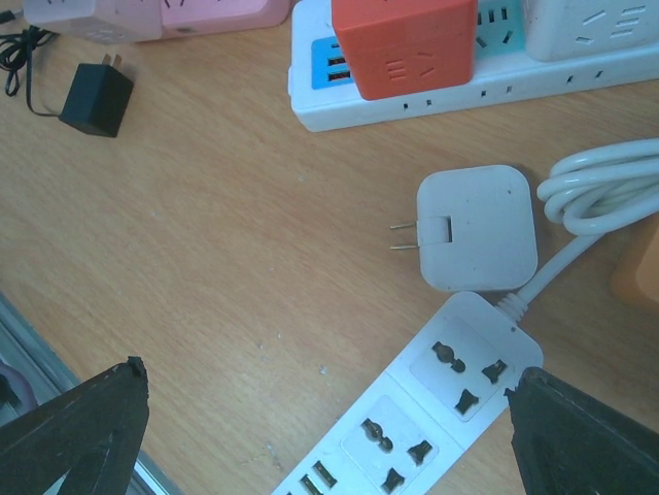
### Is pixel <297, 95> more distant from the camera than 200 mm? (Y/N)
Y

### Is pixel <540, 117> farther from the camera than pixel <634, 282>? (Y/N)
Y

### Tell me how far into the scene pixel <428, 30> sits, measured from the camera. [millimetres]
169 mm

